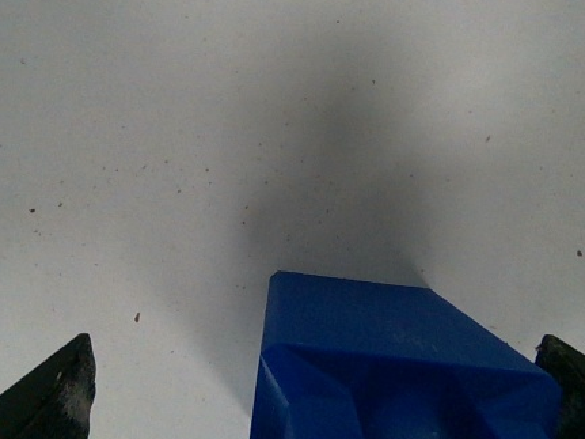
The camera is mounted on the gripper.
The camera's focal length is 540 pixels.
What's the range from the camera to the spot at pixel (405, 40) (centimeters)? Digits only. 13.9
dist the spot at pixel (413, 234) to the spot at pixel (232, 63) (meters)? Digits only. 0.064
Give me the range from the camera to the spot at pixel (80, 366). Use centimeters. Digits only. 9.0
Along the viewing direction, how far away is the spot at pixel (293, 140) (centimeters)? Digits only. 14.0
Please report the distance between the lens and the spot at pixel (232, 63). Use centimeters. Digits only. 13.8
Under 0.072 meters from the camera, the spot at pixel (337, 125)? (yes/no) No.
